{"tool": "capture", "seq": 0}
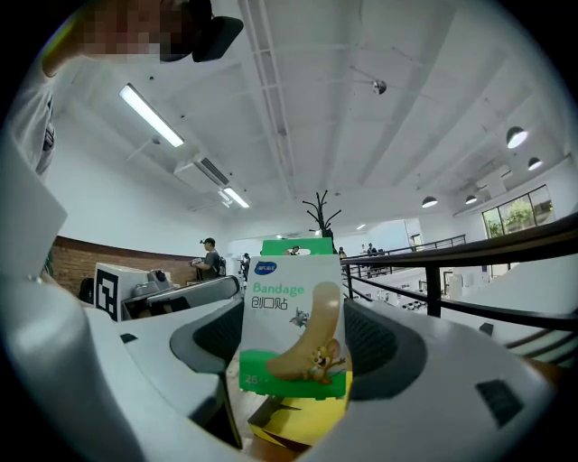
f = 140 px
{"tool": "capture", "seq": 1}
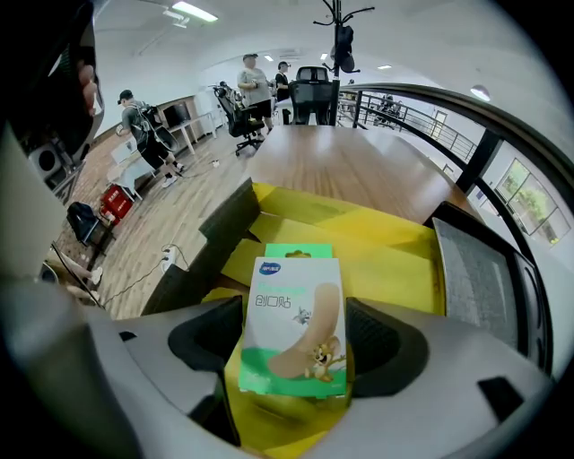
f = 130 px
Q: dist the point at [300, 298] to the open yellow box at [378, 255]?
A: 0.10 m
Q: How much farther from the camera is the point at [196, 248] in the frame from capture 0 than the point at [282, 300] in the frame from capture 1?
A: 4.01 m
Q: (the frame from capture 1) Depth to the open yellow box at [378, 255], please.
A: 0.13 m
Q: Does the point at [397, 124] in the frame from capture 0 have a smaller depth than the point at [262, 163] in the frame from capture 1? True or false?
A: false
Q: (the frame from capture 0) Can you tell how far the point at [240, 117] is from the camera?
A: 2.15 m
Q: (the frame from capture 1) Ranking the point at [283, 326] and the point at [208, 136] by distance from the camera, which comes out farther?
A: the point at [208, 136]
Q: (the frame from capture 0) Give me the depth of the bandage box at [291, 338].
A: 0.08 m
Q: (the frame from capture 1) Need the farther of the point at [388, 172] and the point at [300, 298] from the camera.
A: the point at [388, 172]
